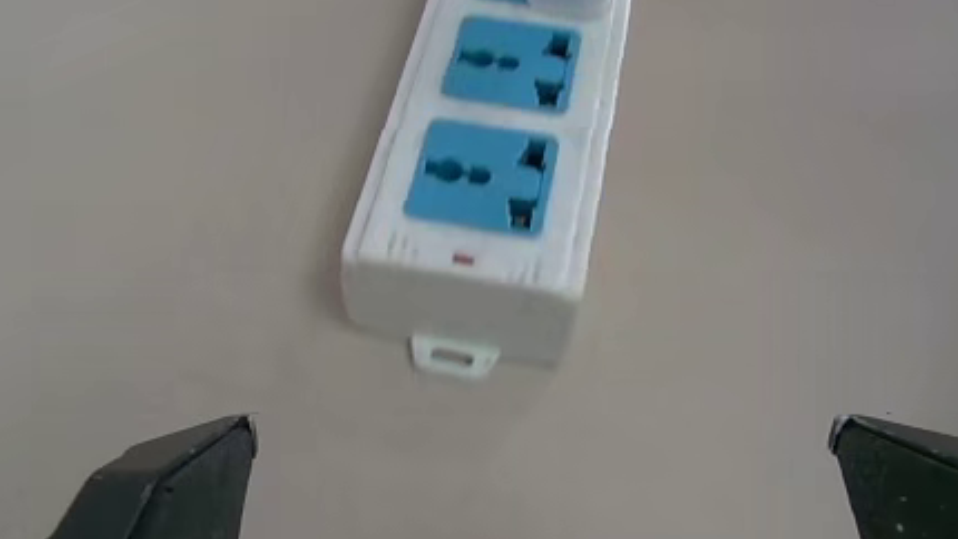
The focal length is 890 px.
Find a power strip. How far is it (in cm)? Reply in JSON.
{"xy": [475, 212], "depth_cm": 21.0}
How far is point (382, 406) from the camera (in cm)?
22.0
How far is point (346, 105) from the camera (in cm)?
27.3
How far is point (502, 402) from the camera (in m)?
0.221
